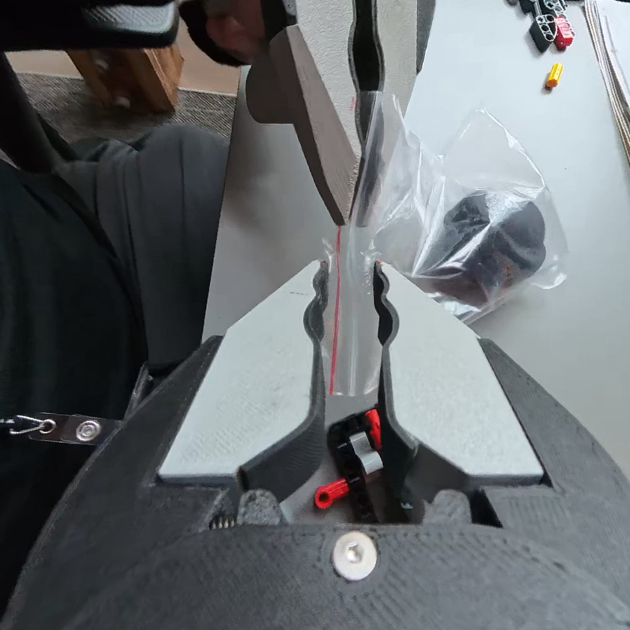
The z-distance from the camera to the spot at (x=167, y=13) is 27.5 cm.
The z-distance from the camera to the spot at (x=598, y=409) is 18.7 cm.
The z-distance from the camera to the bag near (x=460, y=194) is 17.1 cm.
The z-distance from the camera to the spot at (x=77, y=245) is 25.2 cm.
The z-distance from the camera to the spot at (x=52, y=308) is 21.3 cm.
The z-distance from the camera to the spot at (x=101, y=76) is 89.8 cm.
